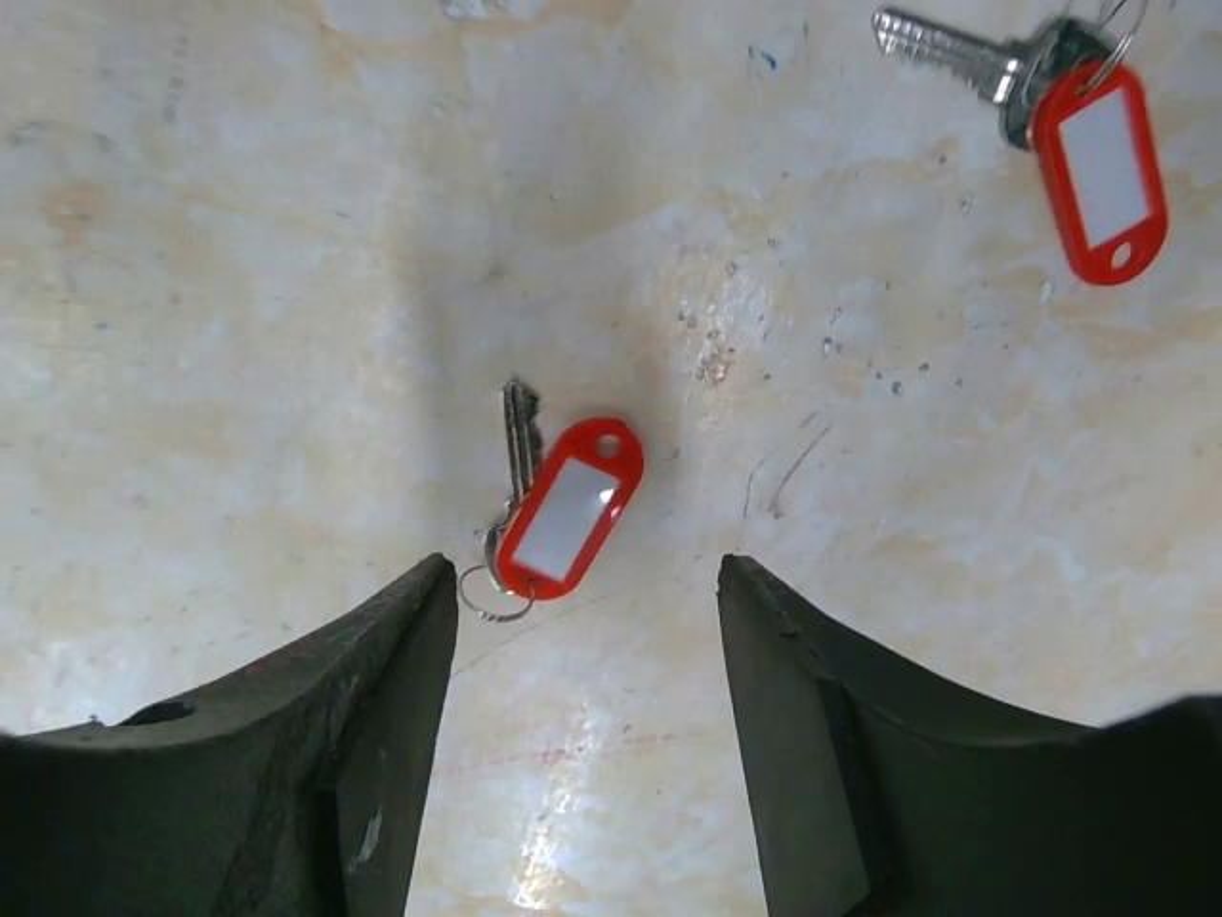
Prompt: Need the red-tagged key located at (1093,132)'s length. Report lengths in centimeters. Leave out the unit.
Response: 4.9

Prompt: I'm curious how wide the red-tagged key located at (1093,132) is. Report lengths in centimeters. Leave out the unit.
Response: 2.4

